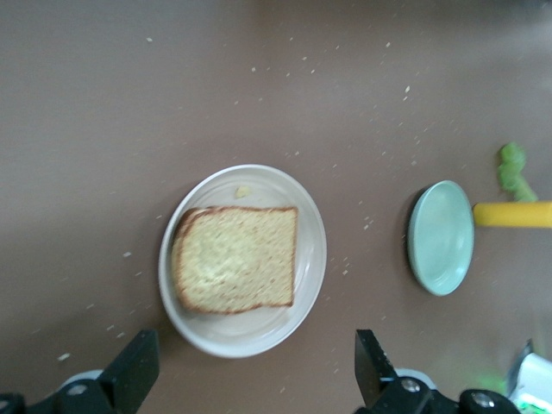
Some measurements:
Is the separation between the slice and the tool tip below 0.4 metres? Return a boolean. True
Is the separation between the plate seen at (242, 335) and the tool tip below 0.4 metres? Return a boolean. True
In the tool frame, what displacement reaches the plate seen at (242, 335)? Left 0.029 metres, down 0.090 metres and forward 0.189 metres
